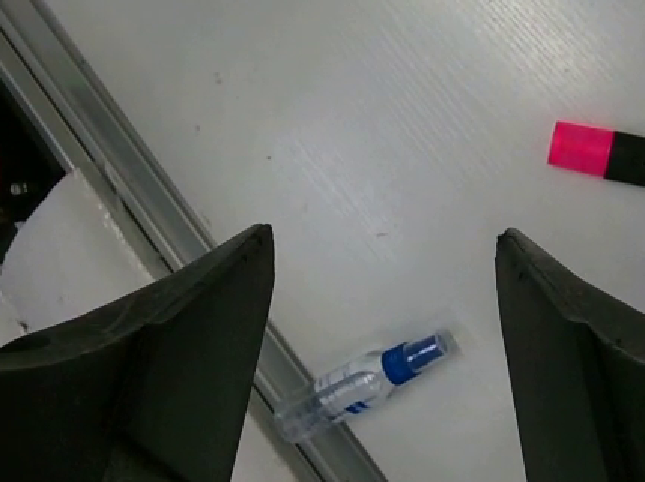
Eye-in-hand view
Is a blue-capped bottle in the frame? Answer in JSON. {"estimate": true}
